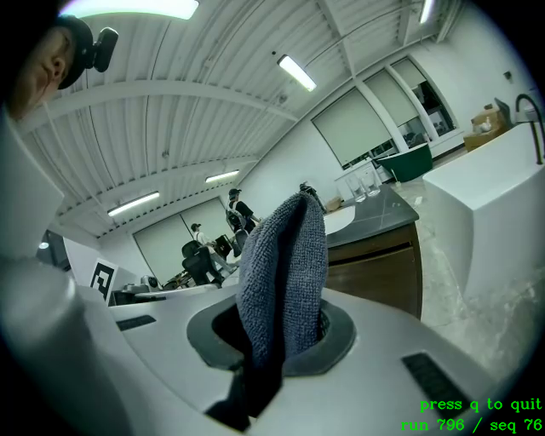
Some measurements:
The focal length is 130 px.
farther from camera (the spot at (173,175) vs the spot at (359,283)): the spot at (173,175)
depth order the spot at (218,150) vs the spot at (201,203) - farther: the spot at (201,203)
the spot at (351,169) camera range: 276 centimetres
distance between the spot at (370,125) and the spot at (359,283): 390 centimetres
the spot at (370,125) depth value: 239 centimetres
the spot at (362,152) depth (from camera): 279 centimetres
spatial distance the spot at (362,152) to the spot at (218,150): 373 centimetres
